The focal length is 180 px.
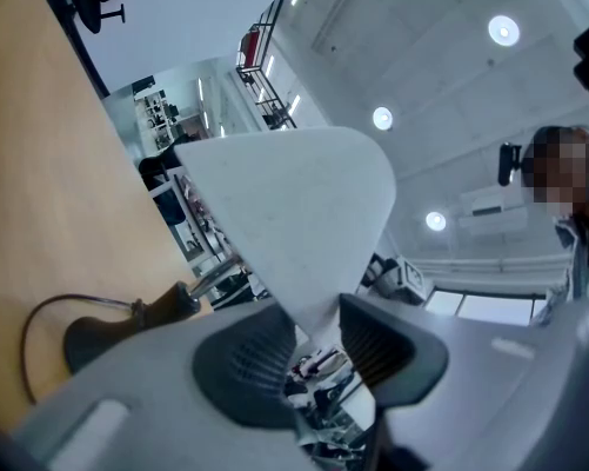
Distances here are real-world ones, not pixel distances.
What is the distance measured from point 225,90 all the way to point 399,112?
4.30 metres

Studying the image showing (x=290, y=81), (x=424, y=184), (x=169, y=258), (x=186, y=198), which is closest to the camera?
(x=169, y=258)

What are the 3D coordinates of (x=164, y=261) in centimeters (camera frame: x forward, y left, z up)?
(43.2, 35.5, -8.0)

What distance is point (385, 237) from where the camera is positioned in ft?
15.56

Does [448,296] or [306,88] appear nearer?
[448,296]

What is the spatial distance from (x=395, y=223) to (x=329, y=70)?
5.04 m

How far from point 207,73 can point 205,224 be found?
5.04 metres

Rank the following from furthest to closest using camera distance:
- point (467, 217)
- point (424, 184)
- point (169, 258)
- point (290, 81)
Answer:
point (290, 81) → point (424, 184) → point (467, 217) → point (169, 258)

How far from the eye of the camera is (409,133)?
11.146ft

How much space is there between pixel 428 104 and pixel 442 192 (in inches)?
85.41

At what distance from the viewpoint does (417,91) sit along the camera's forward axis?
260.1cm

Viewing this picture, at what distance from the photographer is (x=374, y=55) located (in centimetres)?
270.1

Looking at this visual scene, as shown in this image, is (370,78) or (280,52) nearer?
(370,78)

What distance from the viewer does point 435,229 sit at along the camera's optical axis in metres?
3.33

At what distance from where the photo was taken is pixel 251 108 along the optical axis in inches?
130.59

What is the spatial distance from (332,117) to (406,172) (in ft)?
8.64

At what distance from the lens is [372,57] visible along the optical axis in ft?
9.04

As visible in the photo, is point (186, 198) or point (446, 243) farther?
point (446, 243)

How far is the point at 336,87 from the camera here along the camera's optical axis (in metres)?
3.95

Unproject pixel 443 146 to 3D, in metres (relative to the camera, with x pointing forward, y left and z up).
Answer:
(2.908, -3.409, 1.946)

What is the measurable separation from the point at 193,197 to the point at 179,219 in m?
0.50

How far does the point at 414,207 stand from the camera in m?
4.34

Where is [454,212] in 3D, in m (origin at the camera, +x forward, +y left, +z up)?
(3.406, -3.977, 0.459)
